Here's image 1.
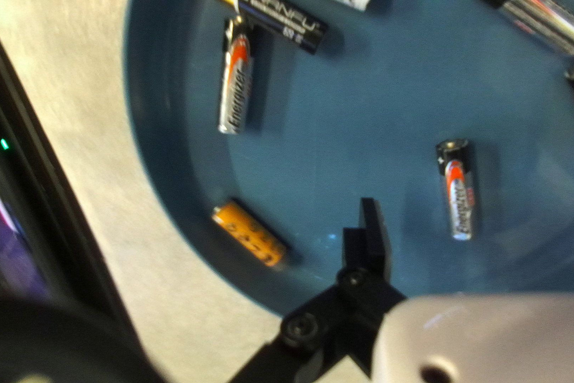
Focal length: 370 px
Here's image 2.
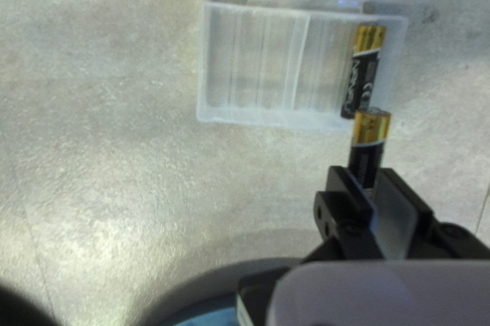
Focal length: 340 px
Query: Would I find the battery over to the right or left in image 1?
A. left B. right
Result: B
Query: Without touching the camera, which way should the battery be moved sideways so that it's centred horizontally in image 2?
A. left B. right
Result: A
